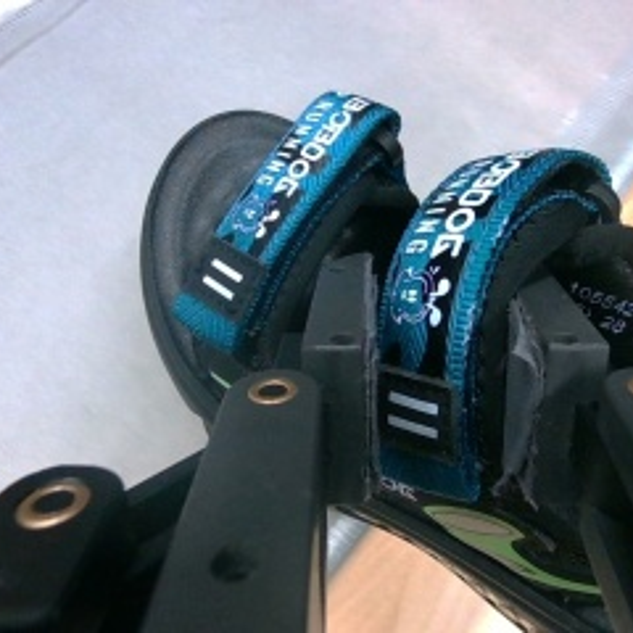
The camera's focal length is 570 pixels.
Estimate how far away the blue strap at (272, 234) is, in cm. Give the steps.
Physical size ~ 6.7 cm
Edge pixels: (187, 328), (386, 109)
Size in the image = sqrt((386 - 187)**2 + (328 - 109)**2) = 296 px
Depth = focal length * physical size / size in the image = 570 * 6.7 / 296 = 12.9 cm
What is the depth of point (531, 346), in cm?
9.0
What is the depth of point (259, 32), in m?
0.24
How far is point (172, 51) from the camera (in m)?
0.24
